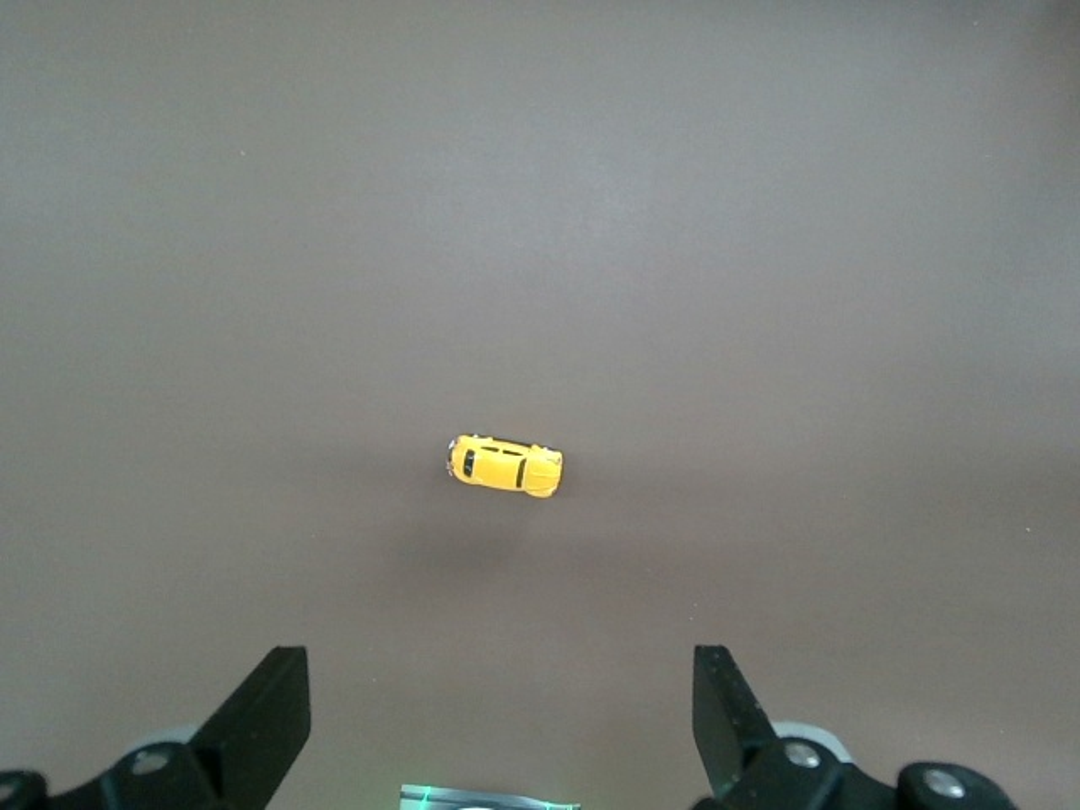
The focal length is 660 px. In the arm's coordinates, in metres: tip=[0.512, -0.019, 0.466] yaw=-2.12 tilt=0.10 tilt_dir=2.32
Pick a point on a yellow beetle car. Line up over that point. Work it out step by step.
Yellow beetle car: at (493, 463)
Spot straight below the gripper: (548, 383)
Error right in the picture ≈ -0.051 m
Error up in the picture ≈ -0.068 m
Picture right, in the arm's axes = (cos(yaw), sin(yaw)) = (cos(-2.12), sin(-2.12)) = (-0.522, -0.853)
Picture up, in the arm's axes = (-sin(yaw), cos(yaw)) = (0.853, -0.522)
Move = error right * picture right + error up * picture up = -0.051 * (-0.522, -0.853) + (-0.068) * (0.853, -0.522) = (-0.031, 0.079) m
Goal = tip + move = (0.512, -0.019) + (-0.031, 0.079) = (0.481, 0.060) m
Length of the move = sqrt((-0.031)^2 + 0.079^2) = 0.085 m
Already lined up (within 0.02 m)? 0.085 >= 0.02, so no
